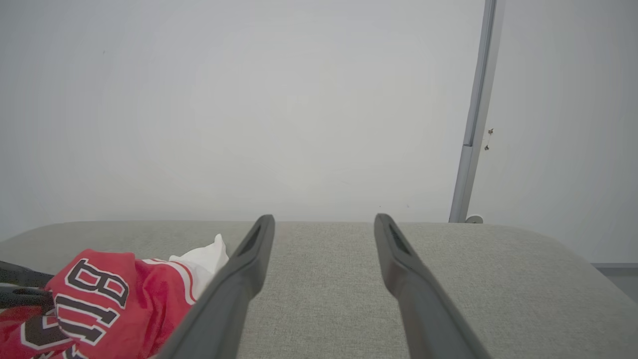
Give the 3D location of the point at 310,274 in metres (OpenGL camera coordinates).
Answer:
(-0.010, -0.122, -0.316)

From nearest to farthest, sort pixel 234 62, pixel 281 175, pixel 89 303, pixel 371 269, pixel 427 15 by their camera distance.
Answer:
pixel 89 303 → pixel 371 269 → pixel 427 15 → pixel 234 62 → pixel 281 175

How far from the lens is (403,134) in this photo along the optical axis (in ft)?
1.750

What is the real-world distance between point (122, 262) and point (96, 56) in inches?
21.39

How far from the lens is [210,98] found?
0.540m

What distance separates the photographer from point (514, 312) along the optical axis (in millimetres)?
251

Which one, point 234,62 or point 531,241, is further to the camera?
point 234,62

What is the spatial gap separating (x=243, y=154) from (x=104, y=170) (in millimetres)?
387

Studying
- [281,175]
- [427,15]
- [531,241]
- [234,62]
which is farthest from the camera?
[281,175]

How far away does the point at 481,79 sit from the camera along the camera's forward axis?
526 mm

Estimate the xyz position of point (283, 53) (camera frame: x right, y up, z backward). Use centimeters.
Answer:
(-6.9, 25.1, -49.6)

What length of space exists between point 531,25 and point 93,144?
3.381 ft

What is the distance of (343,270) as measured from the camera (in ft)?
1.048

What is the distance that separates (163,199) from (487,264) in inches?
27.89

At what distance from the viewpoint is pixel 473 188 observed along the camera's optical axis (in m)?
0.626

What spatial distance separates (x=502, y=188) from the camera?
62.0cm

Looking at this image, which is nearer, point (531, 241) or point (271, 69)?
point (531, 241)

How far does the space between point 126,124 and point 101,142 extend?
0.095 meters

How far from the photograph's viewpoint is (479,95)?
0.541 meters

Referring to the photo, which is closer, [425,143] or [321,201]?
[425,143]

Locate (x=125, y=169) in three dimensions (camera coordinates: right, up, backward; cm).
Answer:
(-49.3, 2.4, -62.4)

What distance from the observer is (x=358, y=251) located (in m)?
0.357

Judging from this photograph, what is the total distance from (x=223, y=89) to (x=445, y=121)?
47.6cm
